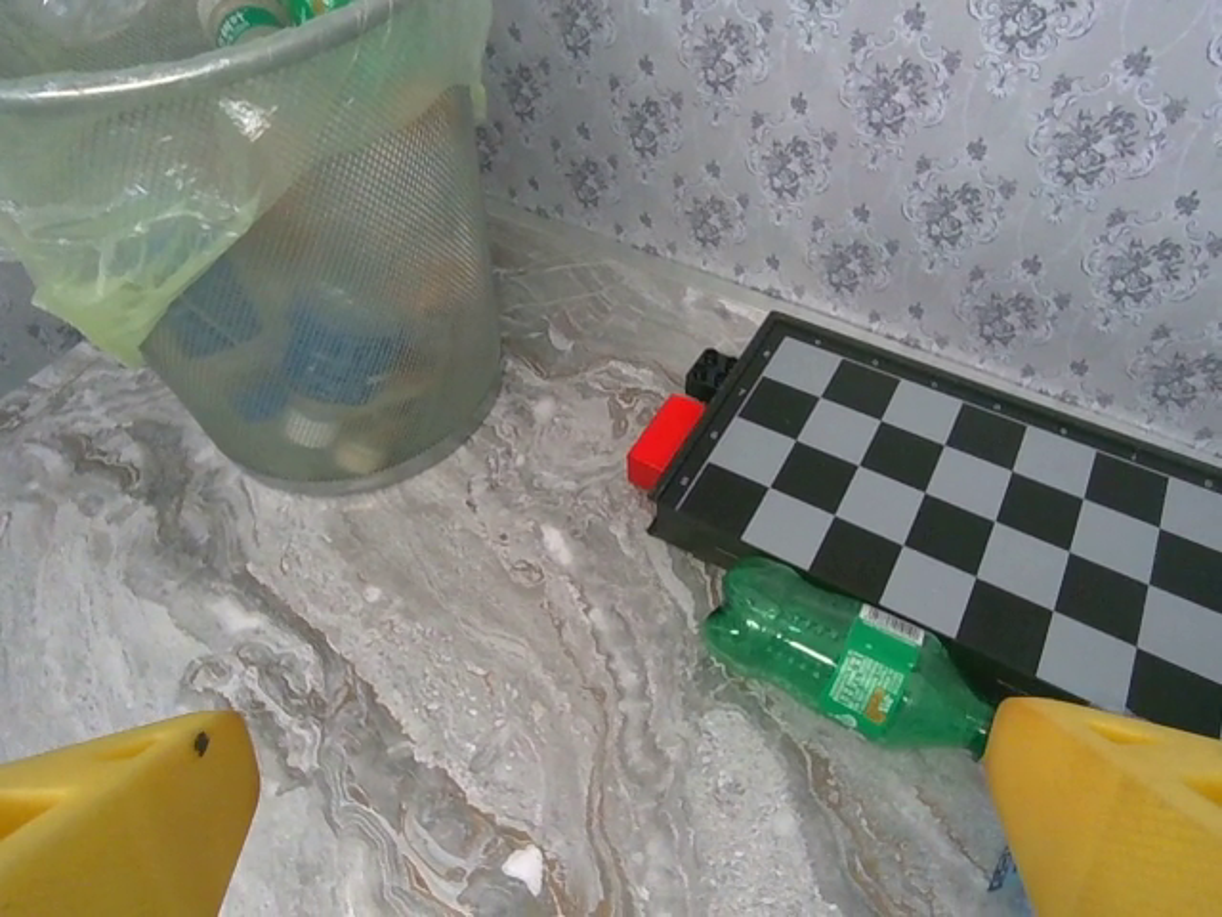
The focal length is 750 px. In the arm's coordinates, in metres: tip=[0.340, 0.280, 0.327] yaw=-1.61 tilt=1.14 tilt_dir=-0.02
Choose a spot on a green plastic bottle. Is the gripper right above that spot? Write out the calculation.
Green plastic bottle: pixel (839, 667)
Where the gripper would land: below the picture
Gap right in the picture: about 0.096 m
Gap up in the picture: about 0.116 m
Picture right, in the arm's axes = (cos(yaw), sin(yaw)) = (cos(-1.61), sin(-1.61)) = (-0.039, -0.999)
Picture up, in the arm's axes = (-sin(yaw), cos(yaw)) = (0.999, -0.039)
Move = gap right * picture right + gap up * picture up = 0.096 * (-0.039, -0.999) + 0.116 * (0.999, -0.039) = (0.112, -0.100) m
Target = tip + move = (0.340, 0.280) + (0.112, -0.100) = (0.452, 0.180) m
Distance to move = sqrt(0.112^2 + (-0.100)^2) = 0.150 m
Lined up (within 0.02 m)? 0.150 >= 0.02, so no
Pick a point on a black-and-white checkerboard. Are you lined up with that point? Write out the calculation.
Black-and-white checkerboard: pixel (993, 516)
Where the gripper would land: below the picture
Gap right in the picture: about 0.203 m
Gap up in the picture: about 0.206 m
Picture right, in the arm's axes = (cos(yaw), sin(yaw)) = (cos(-1.61), sin(-1.61)) = (-0.039, -0.999)
Picture up, in the arm's axes = (-sin(yaw), cos(yaw)) = (0.999, -0.039)
Move = gap right * picture right + gap up * picture up = 0.203 * (-0.039, -0.999) + 0.206 * (0.999, -0.039) = (0.198, -0.211) m
Target = tip + move = (0.340, 0.280) + (0.198, -0.211) = (0.538, 0.069) m
Distance to move = sqrt(0.198^2 + (-0.211)^2) = 0.289 m
Lined up (within 0.02 m)? 0.289 >= 0.02, so no
